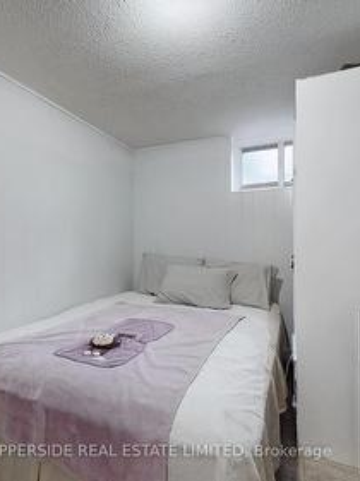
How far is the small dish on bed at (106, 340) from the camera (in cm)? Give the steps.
Edges: (90, 340), (120, 340)
True size ~ 16.1 cm
Size in the image = 120 - 90 = 30 px
Focal length ~ 310 px
Distance = focal length * true size / size in the image = 310 * 16.1 / 30 = 166.4 cm
